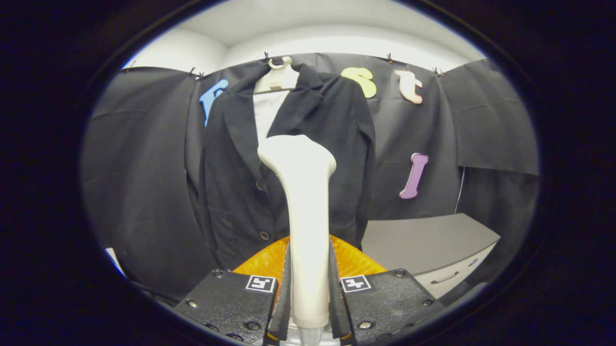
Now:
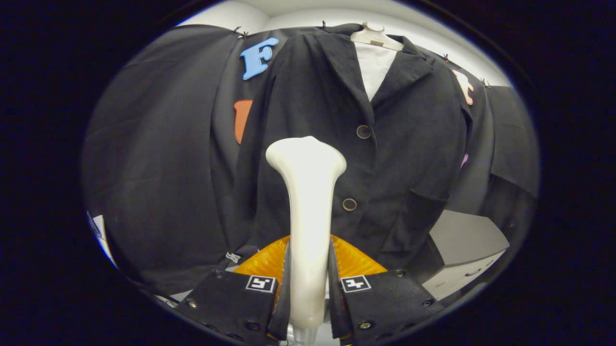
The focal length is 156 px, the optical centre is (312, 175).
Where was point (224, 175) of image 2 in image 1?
[205, 214]
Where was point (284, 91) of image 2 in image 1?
[210, 159]
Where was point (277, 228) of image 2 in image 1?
[231, 254]
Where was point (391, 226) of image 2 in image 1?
hidden
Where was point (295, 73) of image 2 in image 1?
[214, 144]
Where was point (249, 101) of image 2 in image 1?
hidden
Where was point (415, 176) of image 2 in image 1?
hidden
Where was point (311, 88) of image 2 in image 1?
[224, 156]
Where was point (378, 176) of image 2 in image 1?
[279, 214]
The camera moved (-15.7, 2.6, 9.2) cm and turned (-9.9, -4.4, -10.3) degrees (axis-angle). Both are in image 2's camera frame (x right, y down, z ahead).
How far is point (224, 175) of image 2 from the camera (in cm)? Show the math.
In image 1: (205, 214)
Lens distortion: too large to triangulate
Depth ≈ 84.8 cm
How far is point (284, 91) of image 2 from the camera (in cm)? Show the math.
In image 1: (210, 159)
Lens distortion: too large to triangulate
Depth ≈ 22.4 cm
